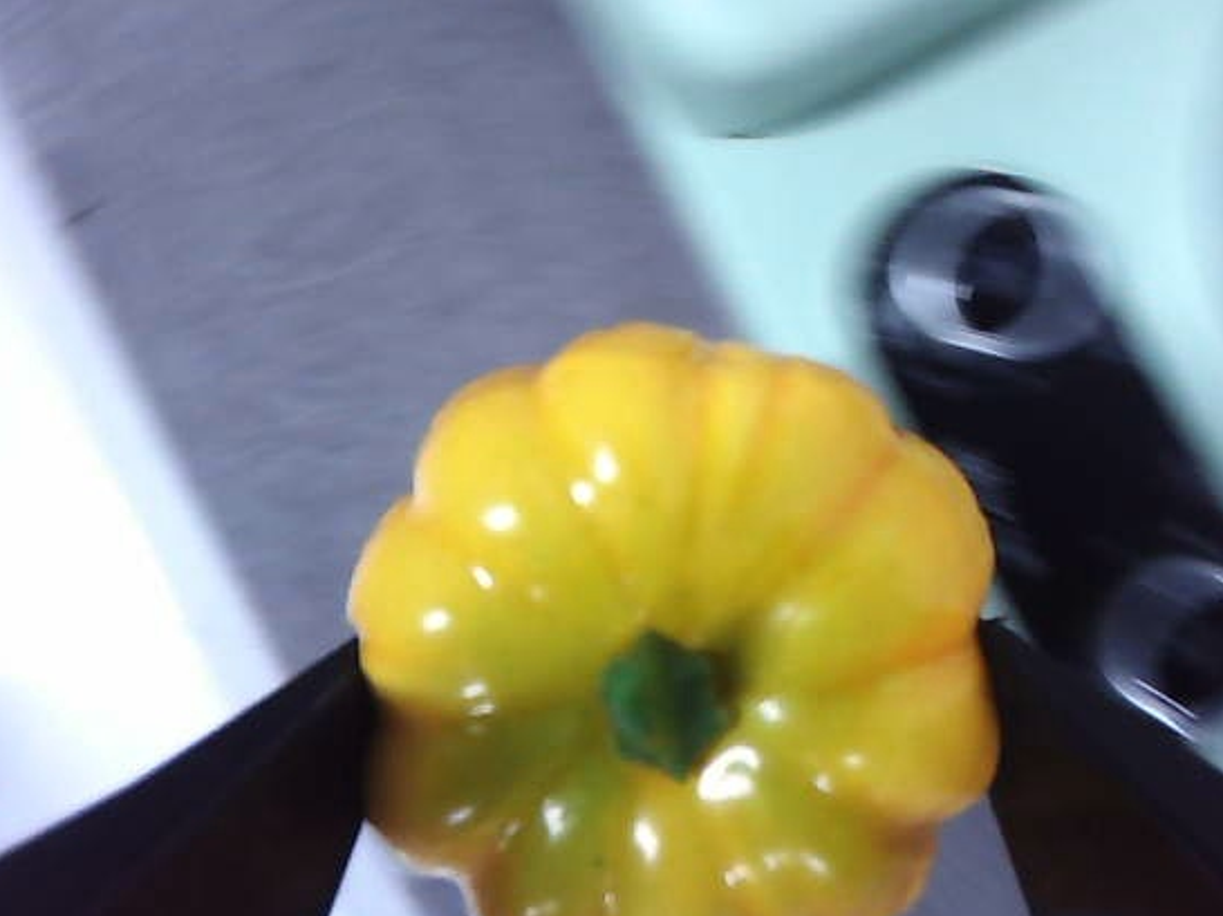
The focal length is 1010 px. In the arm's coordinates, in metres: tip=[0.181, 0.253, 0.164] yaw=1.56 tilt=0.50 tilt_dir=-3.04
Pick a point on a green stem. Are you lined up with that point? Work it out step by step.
Green stem: pixel (661, 704)
Where the gripper would land: (682, 662)
Offset right in the picture ≈ 0.000 m
Offset up in the picture ≈ 0.000 m
Picture right, in the arm's axes = (cos(yaw), sin(yaw)) = (cos(1.56), sin(1.56)) = (0.011, 1.000)
Picture up, in the arm's axes = (-sin(yaw), cos(yaw)) = (-1.000, 0.011)
Move = offset right × picture right + offset up × picture up = 0.000 × (0.011, 1.000) + 0.000 × (-1.000, 0.011) = (0.000, 0.000) m
Goal = tip + move = (0.181, 0.253) + (0.000, 0.000) = (0.181, 0.253) m
Length of the move = √(0.000² + 0.000²) = 0.000 m
Lined up (within 0.02 m)? 0.000 < 0.02, so yes
